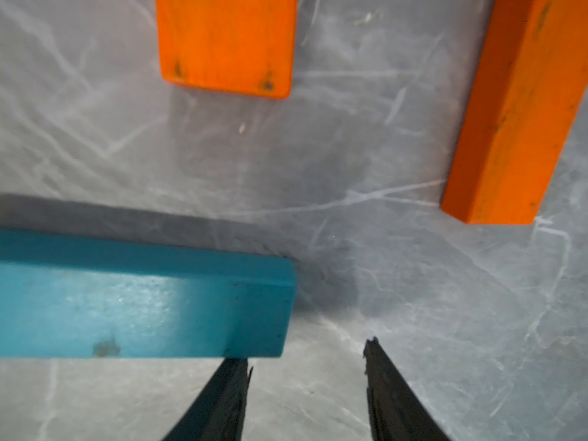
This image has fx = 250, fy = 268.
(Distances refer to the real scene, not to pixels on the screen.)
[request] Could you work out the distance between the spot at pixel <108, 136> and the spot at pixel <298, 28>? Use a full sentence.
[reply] The straight-line distance between the spot at pixel <108, 136> and the spot at pixel <298, 28> is 2.3 inches.
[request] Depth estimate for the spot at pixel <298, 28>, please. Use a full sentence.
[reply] The picture puts the spot at pixel <298, 28> at a depth of 2.6 inches.
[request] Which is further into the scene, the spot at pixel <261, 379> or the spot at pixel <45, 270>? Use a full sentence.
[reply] Of the pair the spot at pixel <261, 379> and the spot at pixel <45, 270>, the one farther out is the spot at pixel <261, 379>.
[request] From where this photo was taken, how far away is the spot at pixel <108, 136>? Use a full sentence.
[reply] From the viewpoint of this photo, the spot at pixel <108, 136> is 2.8 inches away.
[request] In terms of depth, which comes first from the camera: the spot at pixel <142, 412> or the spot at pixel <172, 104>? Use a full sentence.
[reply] Depth-wise, of the spot at pixel <142, 412> and the spot at pixel <172, 104>, the nearer is the spot at pixel <172, 104>.
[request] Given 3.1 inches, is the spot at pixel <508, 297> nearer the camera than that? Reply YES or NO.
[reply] NO
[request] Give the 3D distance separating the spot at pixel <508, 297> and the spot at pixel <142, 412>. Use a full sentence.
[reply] The distance of the spot at pixel <508, 297> from the spot at pixel <142, 412> is about 6.9 inches.
